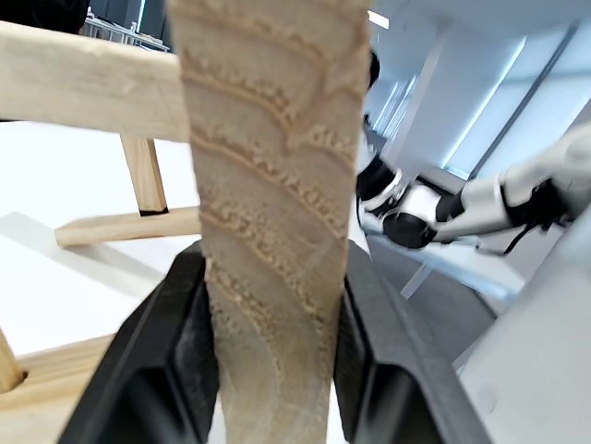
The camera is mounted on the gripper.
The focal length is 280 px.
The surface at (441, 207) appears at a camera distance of thirty-nine centimetres.
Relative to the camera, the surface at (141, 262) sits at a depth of thirty-two centimetres.
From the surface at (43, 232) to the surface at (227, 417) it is thirty-four centimetres.
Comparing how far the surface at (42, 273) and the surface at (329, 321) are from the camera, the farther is the surface at (42, 273).
